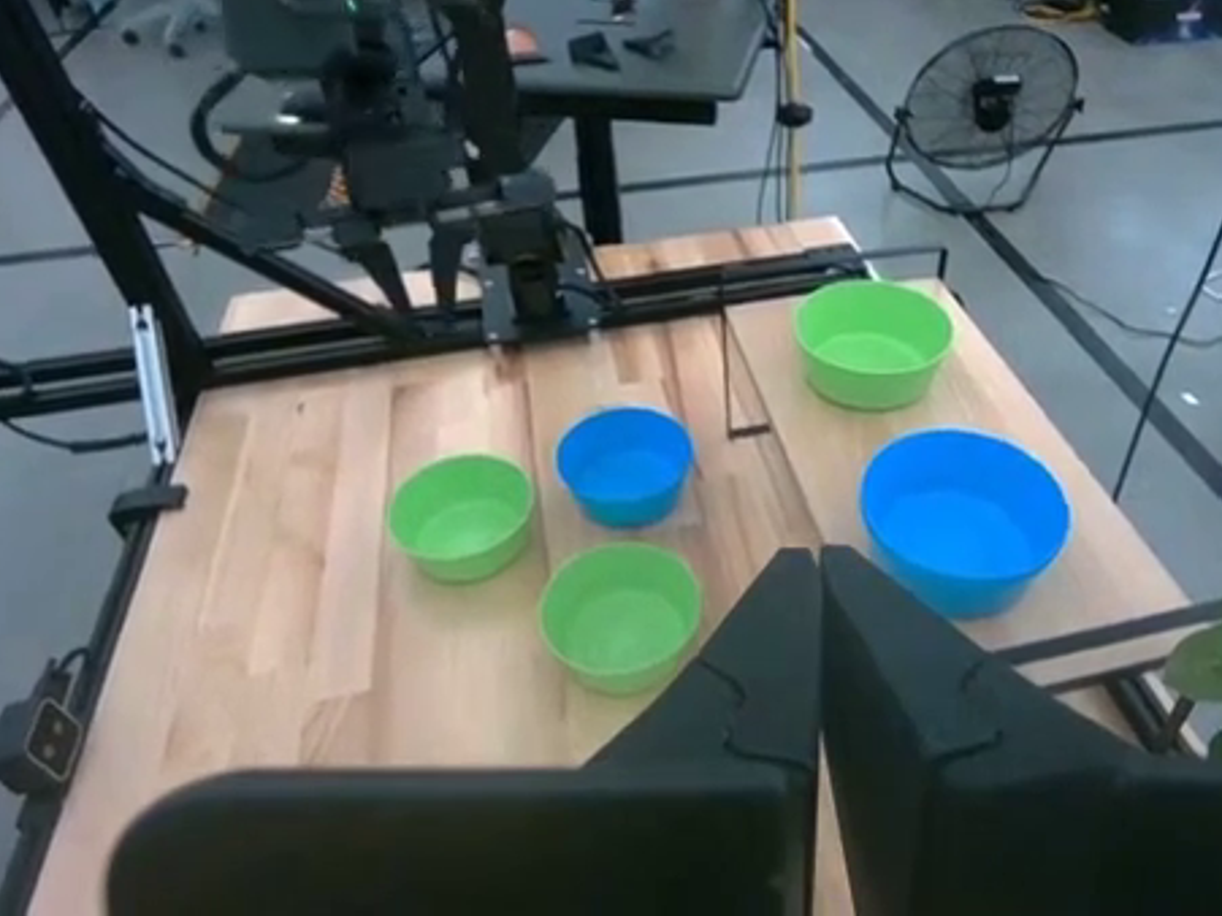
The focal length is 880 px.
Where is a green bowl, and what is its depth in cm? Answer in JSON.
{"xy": [871, 329], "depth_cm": 69.8}
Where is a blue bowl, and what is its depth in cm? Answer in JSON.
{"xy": [624, 453], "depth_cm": 82.2}
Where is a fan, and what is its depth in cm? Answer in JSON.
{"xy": [993, 104], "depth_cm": 281.9}
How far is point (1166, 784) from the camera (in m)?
0.036
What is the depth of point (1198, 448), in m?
2.070
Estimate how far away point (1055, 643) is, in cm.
46.5
